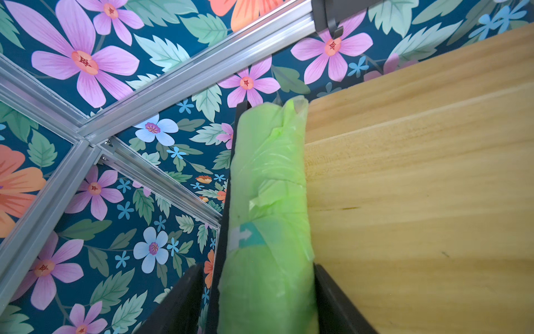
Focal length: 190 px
What lateral correction lines the TCP up with the trash-bag roll near (268, 202), in centimeters? Answer in JSON. Use signs: + is right.
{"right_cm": 0.5}
Estimate the sideways and vertical offset of the teal sticker near (246, 235) from the gripper's line of sight. Measure in centimeters. Answer in JSON. Positive means right and down.
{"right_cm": -0.6, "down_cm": -2.3}
what depth is the wallpaper near (139, 208) at
Measure in centimeters. Answer in JSON.
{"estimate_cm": 40.7}
how far is the wallpaper near (139, 208) off the gripper centerline, left or right, in centimeters? Answer in JSON. Count right as positive.
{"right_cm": -25.9}
